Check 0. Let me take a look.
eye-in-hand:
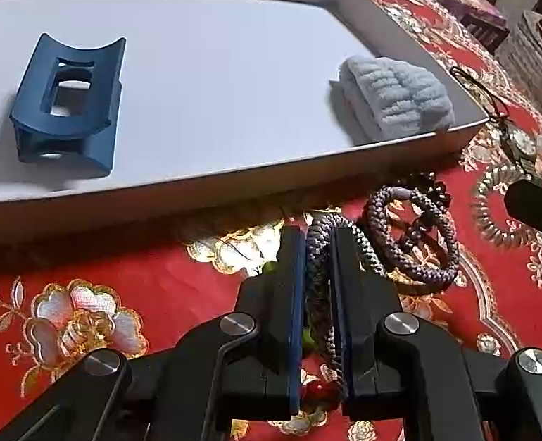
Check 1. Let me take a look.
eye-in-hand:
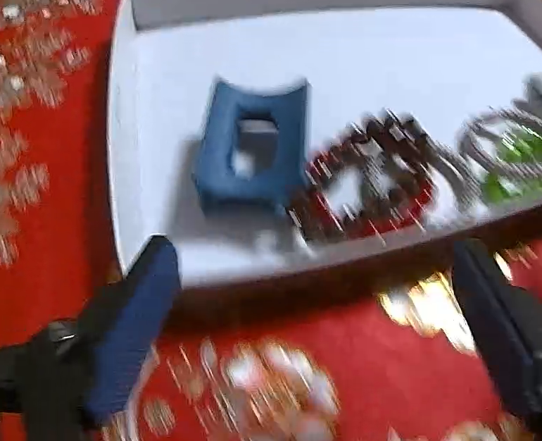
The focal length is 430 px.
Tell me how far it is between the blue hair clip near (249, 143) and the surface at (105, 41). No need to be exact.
14 centimeters

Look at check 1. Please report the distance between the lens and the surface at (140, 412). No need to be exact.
15 centimeters

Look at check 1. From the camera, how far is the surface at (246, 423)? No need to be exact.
16 centimeters

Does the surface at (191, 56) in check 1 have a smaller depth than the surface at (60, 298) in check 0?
nope

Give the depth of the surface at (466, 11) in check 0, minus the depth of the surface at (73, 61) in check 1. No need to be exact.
156 centimeters

